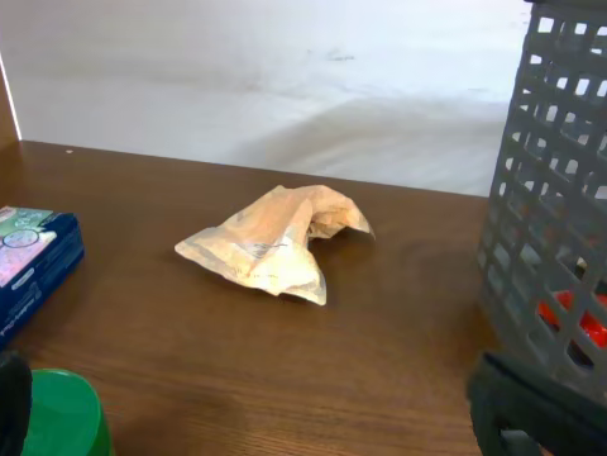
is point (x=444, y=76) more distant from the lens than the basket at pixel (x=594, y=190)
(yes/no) yes
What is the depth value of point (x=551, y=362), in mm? 273
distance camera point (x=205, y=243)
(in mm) 389
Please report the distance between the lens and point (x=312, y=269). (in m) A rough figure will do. 0.37
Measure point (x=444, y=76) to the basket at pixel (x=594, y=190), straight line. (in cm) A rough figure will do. 36
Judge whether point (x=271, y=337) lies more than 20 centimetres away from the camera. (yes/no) yes
